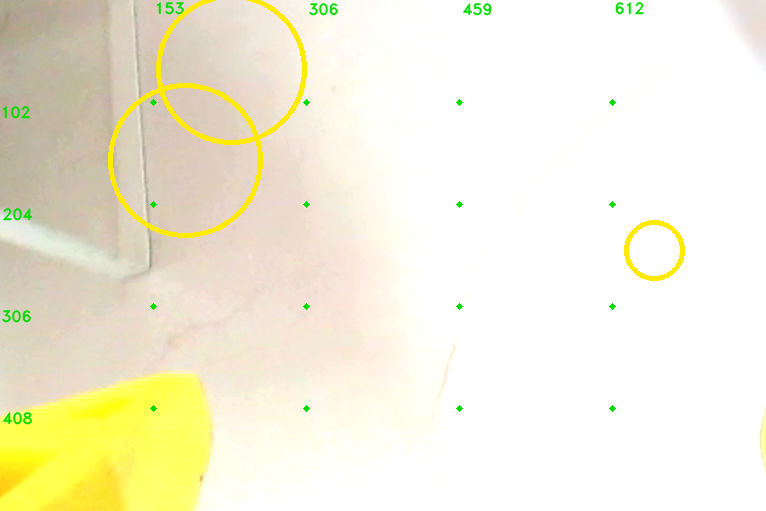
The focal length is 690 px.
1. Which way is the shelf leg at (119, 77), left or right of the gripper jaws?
left
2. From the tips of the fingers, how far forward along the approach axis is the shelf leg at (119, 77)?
21.7 cm
